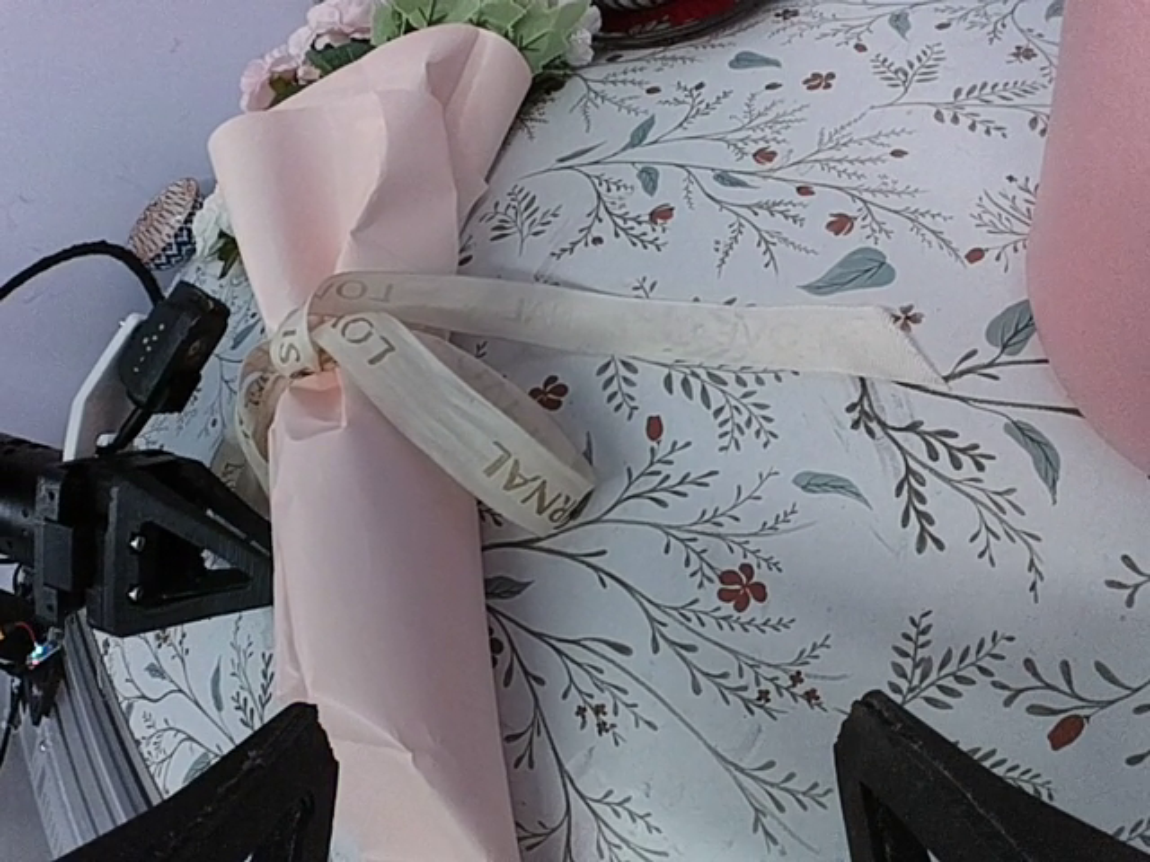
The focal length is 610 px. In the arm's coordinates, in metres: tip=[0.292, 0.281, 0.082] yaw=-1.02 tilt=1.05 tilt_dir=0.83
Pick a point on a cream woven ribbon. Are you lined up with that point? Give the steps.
Cream woven ribbon: pixel (469, 417)
Going straight down, the gripper lands at: (705, 740)
Error right in the image ≈ -0.048 m
Error up in the image ≈ 0.093 m
Image right, in the arm's axes = (cos(yaw), sin(yaw)) = (cos(-1.02), sin(-1.02)) = (0.523, -0.852)
Image up, in the arm's axes = (-sin(yaw), cos(yaw)) = (0.852, 0.523)
Move = error right × image right + error up × image up = -0.048 × (0.523, -0.852) + 0.093 × (0.852, 0.523) = (0.054, 0.090) m
Target = tip + move = (0.292, 0.281) + (0.054, 0.090) = (0.346, 0.371) m
Distance to move = √(0.054² + 0.090²) = 0.105 m
Lined up (within 0.02 m)? 0.105 ≥ 0.02, so no
